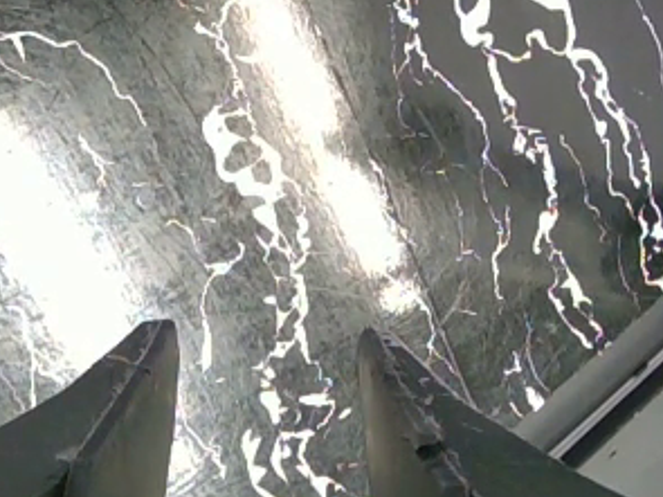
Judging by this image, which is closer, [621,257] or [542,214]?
[542,214]

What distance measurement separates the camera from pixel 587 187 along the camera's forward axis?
1.428 feet

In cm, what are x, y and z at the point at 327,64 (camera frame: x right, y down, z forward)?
(-0.2, -7.4, 35.0)

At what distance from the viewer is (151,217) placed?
0.32 metres

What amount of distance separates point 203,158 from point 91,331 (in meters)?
0.08

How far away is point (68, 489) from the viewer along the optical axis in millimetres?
78

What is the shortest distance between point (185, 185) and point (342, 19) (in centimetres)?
9.5

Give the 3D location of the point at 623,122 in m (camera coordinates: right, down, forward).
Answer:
(0.145, -0.063, 0.444)

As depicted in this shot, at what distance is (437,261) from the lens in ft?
1.28

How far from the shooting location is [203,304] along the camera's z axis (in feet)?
1.09

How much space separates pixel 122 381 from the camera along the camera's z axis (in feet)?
0.37

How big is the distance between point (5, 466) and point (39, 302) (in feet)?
0.74

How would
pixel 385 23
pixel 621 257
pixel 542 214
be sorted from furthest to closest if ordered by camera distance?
pixel 621 257, pixel 542 214, pixel 385 23

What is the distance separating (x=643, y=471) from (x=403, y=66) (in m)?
0.26

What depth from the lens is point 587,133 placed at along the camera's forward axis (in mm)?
432

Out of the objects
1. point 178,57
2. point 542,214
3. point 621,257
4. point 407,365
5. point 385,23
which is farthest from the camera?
point 621,257

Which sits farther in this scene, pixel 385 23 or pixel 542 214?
pixel 542 214

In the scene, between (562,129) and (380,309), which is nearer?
(380,309)

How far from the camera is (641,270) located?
0.46 m

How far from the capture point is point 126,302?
0.32 m

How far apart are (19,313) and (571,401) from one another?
0.28m

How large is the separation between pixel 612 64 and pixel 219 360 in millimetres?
245

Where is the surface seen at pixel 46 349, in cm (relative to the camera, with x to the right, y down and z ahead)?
(-10.0, 3.5, 30.2)
